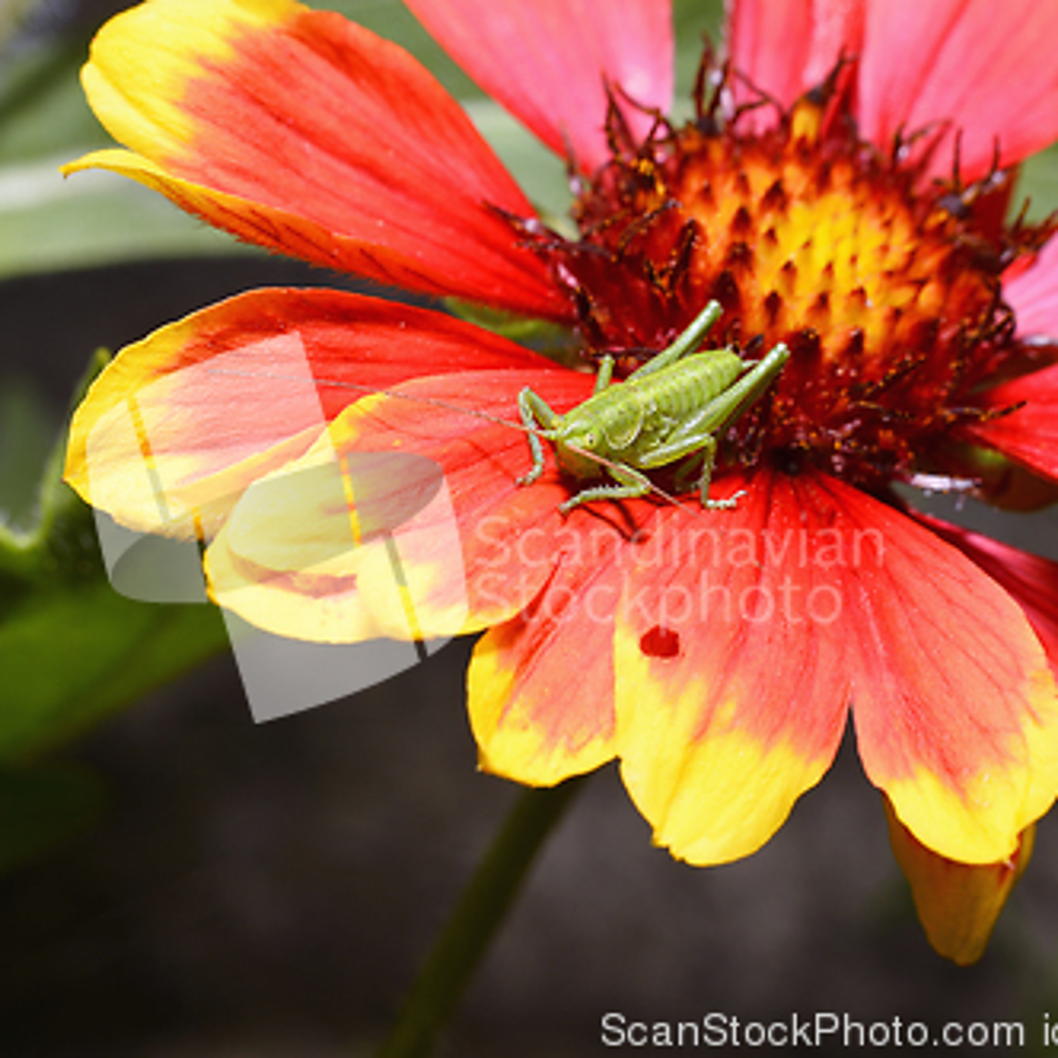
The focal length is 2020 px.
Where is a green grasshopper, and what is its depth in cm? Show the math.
Pixel: (651, 419)
Opposite edges: (521, 479), (788, 355)
Size in the image = √((788 - 521)² + (479 - 355)²) = 294 px
Actual size ≈ 1.4 cm
Distance = focal length · actual size / size in the image = 2020 · 1.4 / 294 = 9.6 cm
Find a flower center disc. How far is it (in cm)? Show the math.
Pixel: (804, 275)
Opposite edges: (587, 186), (1027, 364)
Size in the image = √((1027 - 587)² + (364 - 186)²) = 475 px
Actual size ≈ 2.6 cm
Distance = focal length · actual size / size in the image = 2020 · 2.6 / 475 = 11.1 cm
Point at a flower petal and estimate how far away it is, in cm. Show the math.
Pixel: (246, 393)
Opposite edges: (68, 470), (508, 342)
Size in the image = √((508 - 68)² + (470 - 342)²) = 458 px
Actual size ≈ 2.1 cm
Distance = focal length · actual size / size in the image = 2020 · 2.1 / 458 = 9.3 cm
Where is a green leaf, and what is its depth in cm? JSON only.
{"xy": [7, 231], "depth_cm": 15.0}
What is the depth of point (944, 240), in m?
0.113
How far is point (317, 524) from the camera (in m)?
0.089
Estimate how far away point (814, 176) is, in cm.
11.4
